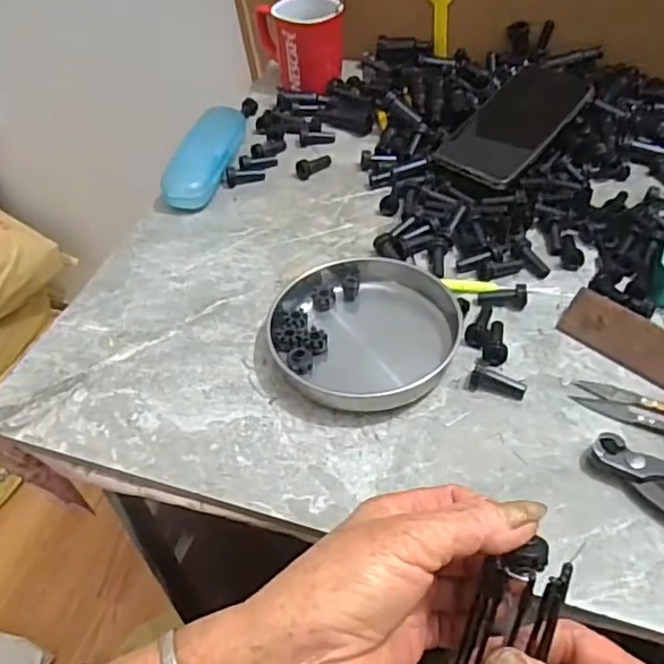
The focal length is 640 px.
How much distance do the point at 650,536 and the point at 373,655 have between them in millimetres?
223

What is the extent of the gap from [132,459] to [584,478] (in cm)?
29.6

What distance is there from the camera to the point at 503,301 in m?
0.520

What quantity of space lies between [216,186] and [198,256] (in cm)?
9.8

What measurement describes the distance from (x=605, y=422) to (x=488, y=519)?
0.216 meters

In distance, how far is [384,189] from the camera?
0.624 metres

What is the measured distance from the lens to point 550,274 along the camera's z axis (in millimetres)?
541

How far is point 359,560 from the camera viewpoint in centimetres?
24.5

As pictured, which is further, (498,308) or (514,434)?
(498,308)

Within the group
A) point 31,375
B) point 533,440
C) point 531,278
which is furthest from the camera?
point 531,278

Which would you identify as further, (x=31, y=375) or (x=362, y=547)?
(x=31, y=375)

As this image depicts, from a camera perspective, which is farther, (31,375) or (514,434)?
(31,375)

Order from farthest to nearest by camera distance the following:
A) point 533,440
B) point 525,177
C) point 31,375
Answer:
point 525,177 → point 31,375 → point 533,440

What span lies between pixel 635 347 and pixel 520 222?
155mm

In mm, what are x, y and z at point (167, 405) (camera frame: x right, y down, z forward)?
(-119, 53, 464)

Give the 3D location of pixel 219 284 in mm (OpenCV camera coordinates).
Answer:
(-96, -40, 548)

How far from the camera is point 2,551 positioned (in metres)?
1.211

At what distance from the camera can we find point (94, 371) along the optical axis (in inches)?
19.23

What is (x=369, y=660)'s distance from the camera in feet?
0.805

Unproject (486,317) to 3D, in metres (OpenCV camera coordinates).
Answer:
(0.121, -0.011, 0.502)

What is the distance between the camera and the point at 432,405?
45.4 centimetres

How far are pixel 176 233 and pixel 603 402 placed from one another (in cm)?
39.2

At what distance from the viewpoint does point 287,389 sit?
1.537 ft
